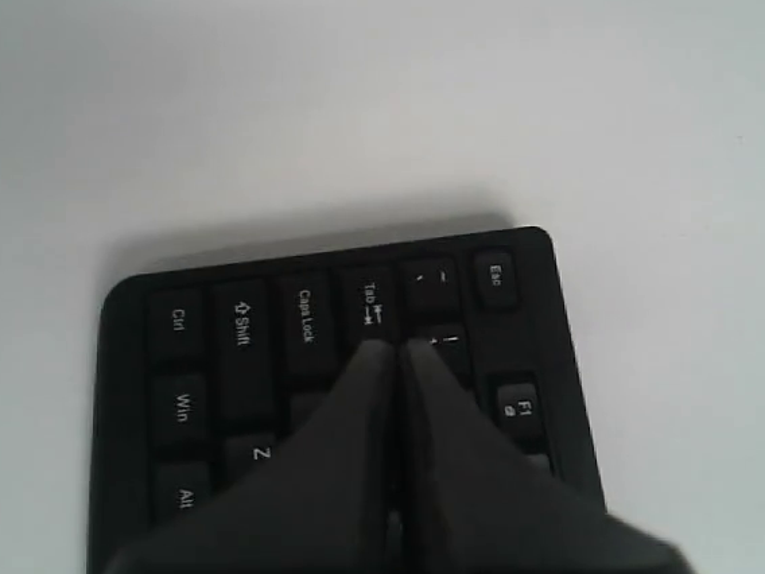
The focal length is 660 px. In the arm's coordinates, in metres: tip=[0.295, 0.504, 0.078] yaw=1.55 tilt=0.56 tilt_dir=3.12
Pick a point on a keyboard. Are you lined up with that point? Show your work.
Keyboard: at (220, 359)
Spot straight below the gripper: (385, 403)
Offset right in the image ≈ -0.049 m
Offset up in the image ≈ 0.012 m
Image right, in the arm's axes = (cos(yaw), sin(yaw)) = (cos(1.55), sin(1.55)) = (0.021, 1.000)
Image up, in the arm's axes = (-sin(yaw), cos(yaw)) = (-1.000, 0.021)
Move = offset right · image right + offset up · image up = -0.049 · (0.021, 1.000) + 0.012 · (-1.000, 0.021) = (-0.013, -0.049) m
New position = tip + move = (0.295, 0.504) + (-0.013, -0.049) = (0.282, 0.455) m
Length of the move = √((-0.013)² + (-0.049)²) = 0.051 m
Lined up (within 0.02 m)? 0.051 ≥ 0.02, so no
